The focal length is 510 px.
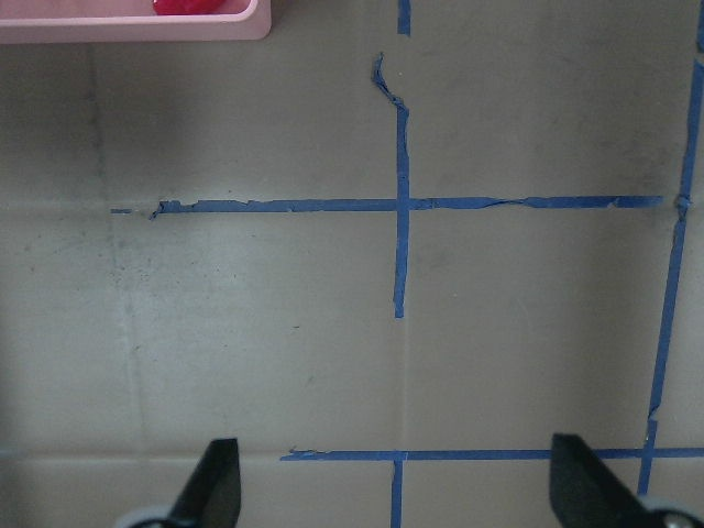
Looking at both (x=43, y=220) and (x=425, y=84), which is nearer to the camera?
(x=425, y=84)

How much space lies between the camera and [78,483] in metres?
0.498

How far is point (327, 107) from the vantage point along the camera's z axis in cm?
41.8

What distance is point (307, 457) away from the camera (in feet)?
1.605

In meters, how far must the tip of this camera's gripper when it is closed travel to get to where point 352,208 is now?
0.297

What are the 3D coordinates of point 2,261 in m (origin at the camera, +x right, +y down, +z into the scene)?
(-0.316, 0.001, 0.448)

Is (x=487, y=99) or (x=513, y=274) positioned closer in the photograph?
(x=487, y=99)

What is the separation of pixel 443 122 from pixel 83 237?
32.6 centimetres

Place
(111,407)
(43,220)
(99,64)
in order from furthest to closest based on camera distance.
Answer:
(111,407) → (43,220) → (99,64)

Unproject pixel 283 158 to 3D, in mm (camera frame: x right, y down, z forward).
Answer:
(-63, -86, 427)

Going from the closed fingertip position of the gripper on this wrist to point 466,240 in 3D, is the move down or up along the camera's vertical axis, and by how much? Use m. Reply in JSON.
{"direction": "up", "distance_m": 0.078}

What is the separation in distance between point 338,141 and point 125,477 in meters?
0.384

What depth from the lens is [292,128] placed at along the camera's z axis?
42.2 cm

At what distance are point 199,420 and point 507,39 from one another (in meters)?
0.432

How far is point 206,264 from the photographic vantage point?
1.471ft

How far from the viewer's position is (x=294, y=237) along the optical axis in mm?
442

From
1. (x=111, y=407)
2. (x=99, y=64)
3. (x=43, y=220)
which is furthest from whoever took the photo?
(x=111, y=407)

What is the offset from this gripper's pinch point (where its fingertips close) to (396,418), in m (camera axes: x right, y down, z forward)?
(0.025, 0.089, 0.320)

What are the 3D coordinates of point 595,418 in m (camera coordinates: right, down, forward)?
(0.223, 0.149, 0.479)

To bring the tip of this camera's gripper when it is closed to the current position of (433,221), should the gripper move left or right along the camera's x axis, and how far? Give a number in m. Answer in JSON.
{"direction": "right", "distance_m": 0.054}

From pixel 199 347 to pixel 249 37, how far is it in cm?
26.8

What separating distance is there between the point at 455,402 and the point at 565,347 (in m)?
0.112

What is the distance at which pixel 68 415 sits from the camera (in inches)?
18.95

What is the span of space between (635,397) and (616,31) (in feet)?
1.060

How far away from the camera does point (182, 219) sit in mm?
439

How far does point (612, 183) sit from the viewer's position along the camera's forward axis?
43.0 cm

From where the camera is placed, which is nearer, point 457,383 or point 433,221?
point 433,221
